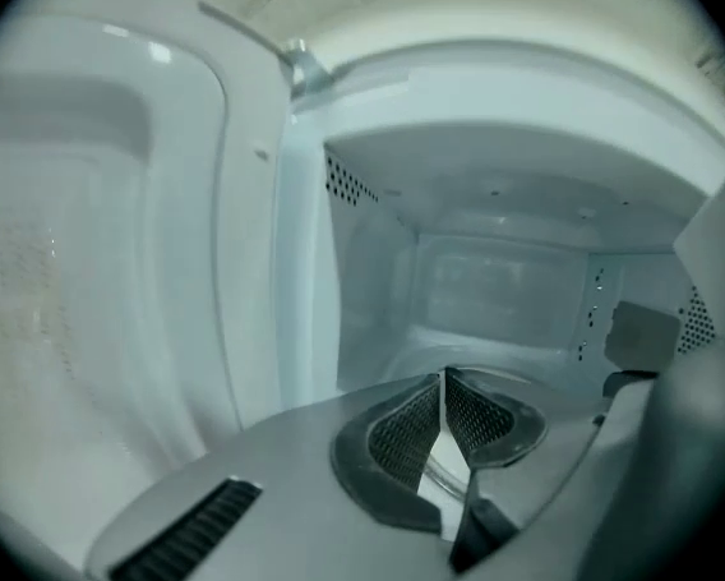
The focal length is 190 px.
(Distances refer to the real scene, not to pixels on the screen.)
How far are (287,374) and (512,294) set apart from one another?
1.108 feet

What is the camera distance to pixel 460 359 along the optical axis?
274 mm

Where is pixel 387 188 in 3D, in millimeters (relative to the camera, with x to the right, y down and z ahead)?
(16, -65, 113)

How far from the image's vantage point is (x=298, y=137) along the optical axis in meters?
0.060

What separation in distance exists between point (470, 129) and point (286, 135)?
0.214 feet

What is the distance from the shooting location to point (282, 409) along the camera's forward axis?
96 millimetres

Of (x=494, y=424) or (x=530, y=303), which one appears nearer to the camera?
(x=494, y=424)

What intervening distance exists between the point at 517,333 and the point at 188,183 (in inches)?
16.13

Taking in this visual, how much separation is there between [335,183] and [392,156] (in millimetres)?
28

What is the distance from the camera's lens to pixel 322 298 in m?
0.092

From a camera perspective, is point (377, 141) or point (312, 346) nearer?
point (377, 141)

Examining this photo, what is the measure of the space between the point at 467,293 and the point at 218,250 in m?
0.335

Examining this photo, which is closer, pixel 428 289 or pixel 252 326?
pixel 252 326

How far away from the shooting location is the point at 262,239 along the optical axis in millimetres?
62

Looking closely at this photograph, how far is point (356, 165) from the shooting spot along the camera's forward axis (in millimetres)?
81

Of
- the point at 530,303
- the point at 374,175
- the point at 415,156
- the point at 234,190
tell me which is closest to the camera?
the point at 234,190

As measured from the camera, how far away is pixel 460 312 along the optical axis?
1.029ft

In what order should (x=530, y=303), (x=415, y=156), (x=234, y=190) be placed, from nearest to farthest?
(x=234, y=190) < (x=415, y=156) < (x=530, y=303)

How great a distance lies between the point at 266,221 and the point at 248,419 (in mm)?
87

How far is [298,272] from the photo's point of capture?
79 millimetres

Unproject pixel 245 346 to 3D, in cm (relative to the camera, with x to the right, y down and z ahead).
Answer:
(-4.5, 2.2, 6.6)

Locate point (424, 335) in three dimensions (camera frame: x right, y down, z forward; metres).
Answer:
(0.110, 0.080, 0.335)

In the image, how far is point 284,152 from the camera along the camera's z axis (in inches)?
2.30
